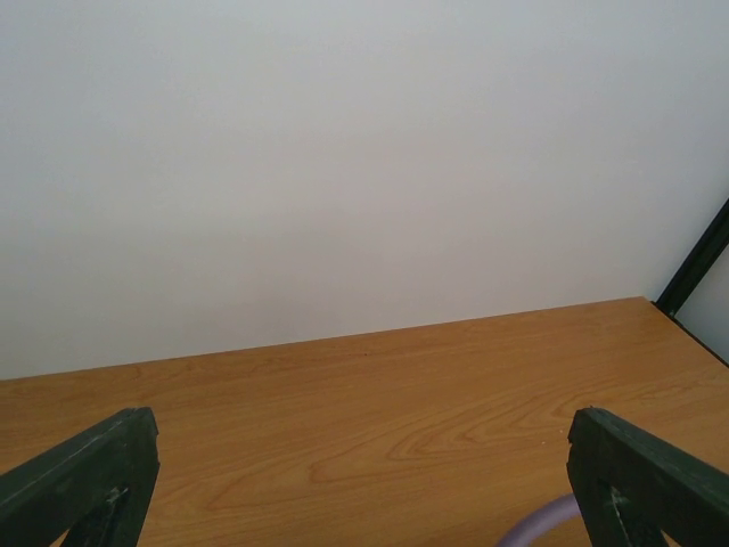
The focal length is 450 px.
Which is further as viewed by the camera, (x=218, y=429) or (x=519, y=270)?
(x=519, y=270)

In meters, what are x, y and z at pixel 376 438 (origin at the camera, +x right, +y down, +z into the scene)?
(0.019, 0.193, 0.529)

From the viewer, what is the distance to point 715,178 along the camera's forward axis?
68.2 cm

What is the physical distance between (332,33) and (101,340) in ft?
1.431

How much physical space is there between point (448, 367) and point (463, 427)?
0.328 ft

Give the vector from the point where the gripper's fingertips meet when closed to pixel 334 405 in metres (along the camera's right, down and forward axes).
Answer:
(-0.033, 0.128, 0.465)

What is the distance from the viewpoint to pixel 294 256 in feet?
1.783

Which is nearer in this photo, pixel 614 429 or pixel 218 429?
pixel 614 429

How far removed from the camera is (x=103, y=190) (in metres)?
0.428

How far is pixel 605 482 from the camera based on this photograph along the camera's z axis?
0.081 meters

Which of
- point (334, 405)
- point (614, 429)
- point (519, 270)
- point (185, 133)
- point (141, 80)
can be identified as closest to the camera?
point (614, 429)

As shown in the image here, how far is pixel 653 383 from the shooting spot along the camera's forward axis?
65.6 cm

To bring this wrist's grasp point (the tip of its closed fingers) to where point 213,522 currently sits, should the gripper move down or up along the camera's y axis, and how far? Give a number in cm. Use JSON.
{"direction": "down", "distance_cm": 20.6}

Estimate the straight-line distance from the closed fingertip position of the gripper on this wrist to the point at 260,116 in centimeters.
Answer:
39.5

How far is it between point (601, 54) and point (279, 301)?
47.7 centimetres

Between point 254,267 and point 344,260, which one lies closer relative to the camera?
point 254,267

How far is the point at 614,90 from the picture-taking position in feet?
1.729

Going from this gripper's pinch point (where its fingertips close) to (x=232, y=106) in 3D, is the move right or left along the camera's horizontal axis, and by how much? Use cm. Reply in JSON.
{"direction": "left", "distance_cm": 12.0}

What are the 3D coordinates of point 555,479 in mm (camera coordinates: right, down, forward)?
(226, 236, 512)

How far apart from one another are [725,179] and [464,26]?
1.790 ft

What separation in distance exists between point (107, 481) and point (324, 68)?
0.411 meters

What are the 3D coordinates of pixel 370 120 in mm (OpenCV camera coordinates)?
(11, -162, 462)

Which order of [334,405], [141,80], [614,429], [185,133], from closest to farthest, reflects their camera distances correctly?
[614,429] → [141,80] → [185,133] → [334,405]

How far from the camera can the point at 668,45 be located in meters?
0.508

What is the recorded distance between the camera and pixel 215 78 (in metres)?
0.396

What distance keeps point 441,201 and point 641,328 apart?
46.8cm

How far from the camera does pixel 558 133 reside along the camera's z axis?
21.38 inches
